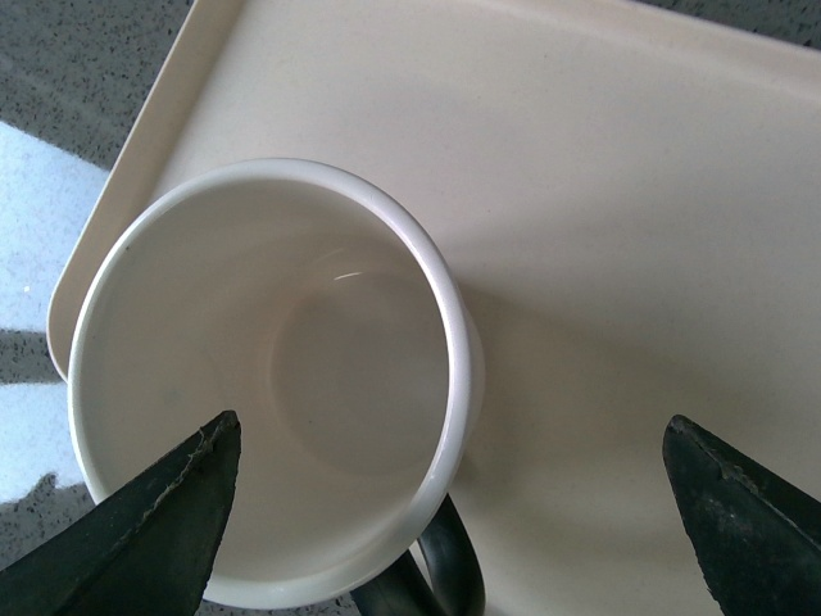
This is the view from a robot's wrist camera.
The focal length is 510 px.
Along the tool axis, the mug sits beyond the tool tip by 8 cm.
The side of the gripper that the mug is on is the left.
